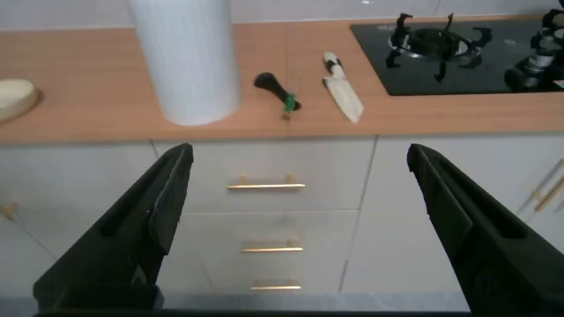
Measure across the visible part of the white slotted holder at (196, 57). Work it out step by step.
Actual size ≈ 13.7 cm
Edges: (148, 64), (235, 53)
Apparent size = √((235 − 148)² + (64 − 53)²) = 88 px
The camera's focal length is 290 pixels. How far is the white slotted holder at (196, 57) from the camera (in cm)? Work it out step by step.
Distance = focal length × actual size / apparent size = 290 × 13.7 / 88 = 45.1 cm
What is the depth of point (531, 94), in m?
0.525
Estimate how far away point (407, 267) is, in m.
0.805
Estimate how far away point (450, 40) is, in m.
0.671
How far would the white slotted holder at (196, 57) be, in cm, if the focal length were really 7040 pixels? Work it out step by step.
Distance = focal length × actual size / apparent size = 7040 × 13.7 / 88 = 1096.0 cm
